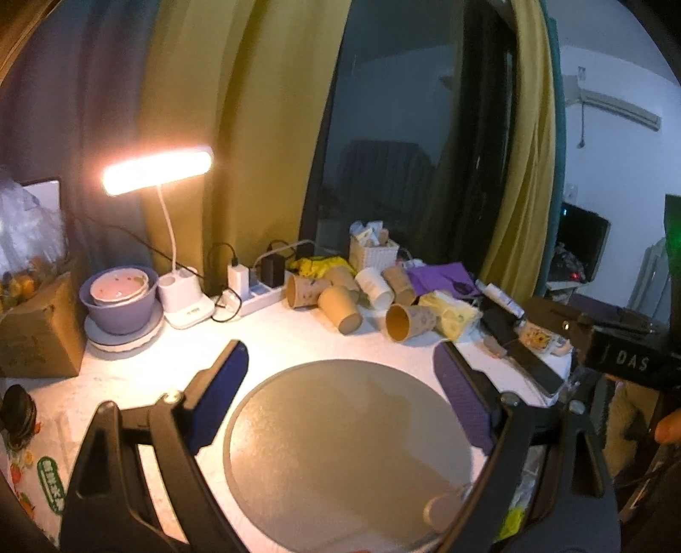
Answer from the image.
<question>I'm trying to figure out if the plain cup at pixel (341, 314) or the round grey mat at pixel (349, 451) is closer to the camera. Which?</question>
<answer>The round grey mat</answer>
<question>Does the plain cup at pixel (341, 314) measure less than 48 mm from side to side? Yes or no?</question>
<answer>No</answer>
